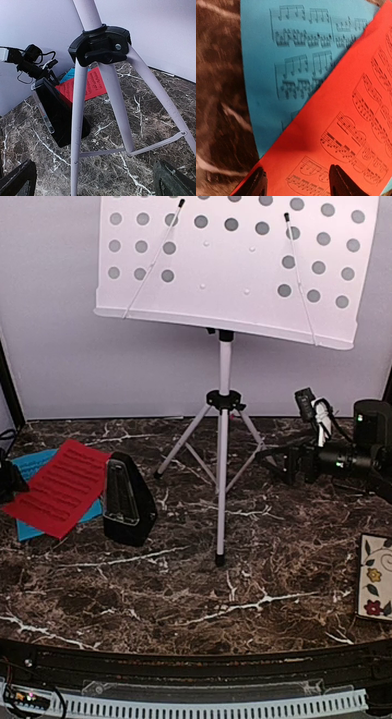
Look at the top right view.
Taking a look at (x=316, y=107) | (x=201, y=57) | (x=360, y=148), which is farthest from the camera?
(x=360, y=148)

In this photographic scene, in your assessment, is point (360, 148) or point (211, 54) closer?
point (211, 54)

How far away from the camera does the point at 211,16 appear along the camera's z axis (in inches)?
2.94

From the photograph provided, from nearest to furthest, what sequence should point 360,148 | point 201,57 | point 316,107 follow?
point 201,57
point 316,107
point 360,148

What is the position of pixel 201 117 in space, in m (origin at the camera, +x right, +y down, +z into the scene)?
(-0.061, 0.013, 0.079)

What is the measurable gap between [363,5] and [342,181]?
170mm

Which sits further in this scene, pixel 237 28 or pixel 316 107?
pixel 316 107

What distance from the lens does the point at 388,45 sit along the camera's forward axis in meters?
0.137

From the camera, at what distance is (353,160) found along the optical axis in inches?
4.80

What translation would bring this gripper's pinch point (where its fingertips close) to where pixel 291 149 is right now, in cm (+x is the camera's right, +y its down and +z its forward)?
(-0.5, -1.6, 0.7)

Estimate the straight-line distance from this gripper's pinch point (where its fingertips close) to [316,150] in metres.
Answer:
0.023

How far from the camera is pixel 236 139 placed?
0.286 ft

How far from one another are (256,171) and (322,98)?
0.232 feet

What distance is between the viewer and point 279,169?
0.097 m

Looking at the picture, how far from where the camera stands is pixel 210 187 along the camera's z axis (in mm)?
80

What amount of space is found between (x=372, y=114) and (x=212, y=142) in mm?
145

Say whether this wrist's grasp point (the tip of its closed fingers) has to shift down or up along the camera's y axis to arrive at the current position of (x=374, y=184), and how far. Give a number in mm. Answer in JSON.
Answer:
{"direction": "down", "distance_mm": 64}

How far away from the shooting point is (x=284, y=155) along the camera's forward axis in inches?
3.84

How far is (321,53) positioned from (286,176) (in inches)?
3.94

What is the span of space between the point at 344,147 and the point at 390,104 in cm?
8.6

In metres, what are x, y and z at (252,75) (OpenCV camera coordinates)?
(-0.027, -0.015, 0.086)

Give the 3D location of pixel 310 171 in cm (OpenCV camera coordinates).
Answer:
(1.4, 6.1, 10.5)

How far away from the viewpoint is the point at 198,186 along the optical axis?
77 millimetres

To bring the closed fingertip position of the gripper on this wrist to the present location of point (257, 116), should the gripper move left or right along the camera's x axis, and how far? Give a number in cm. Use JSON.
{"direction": "left", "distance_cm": 2.7}

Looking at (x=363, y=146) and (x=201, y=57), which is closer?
(x=201, y=57)

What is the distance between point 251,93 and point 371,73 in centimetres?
11.4

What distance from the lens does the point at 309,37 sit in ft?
0.324
